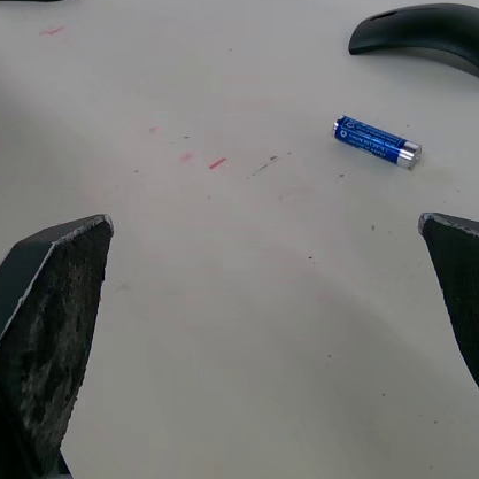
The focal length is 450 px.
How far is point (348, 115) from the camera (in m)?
0.27
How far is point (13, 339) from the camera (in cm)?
5.8
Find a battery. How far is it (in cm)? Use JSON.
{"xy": [358, 134], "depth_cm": 24.3}
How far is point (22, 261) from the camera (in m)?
0.07
